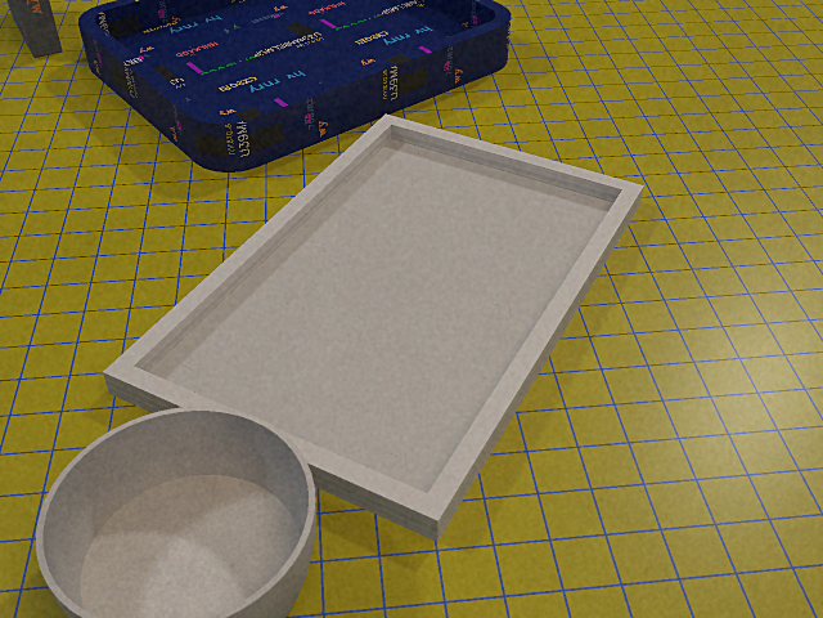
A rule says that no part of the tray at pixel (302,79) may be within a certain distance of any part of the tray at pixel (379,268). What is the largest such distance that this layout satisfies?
around 0.6 in
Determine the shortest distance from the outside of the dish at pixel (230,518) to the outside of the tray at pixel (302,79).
around 7.3 in
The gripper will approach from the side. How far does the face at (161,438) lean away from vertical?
around 5°
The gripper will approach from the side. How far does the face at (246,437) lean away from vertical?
around 5°
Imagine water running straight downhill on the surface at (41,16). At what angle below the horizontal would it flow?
around 90°
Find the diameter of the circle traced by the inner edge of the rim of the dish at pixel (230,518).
around 3.0 in
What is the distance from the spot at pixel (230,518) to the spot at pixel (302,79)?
around 11.4 in
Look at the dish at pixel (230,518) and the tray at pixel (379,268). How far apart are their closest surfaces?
around 0.3 in
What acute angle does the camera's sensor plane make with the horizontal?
around 48°
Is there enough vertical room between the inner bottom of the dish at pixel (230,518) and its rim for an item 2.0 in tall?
no
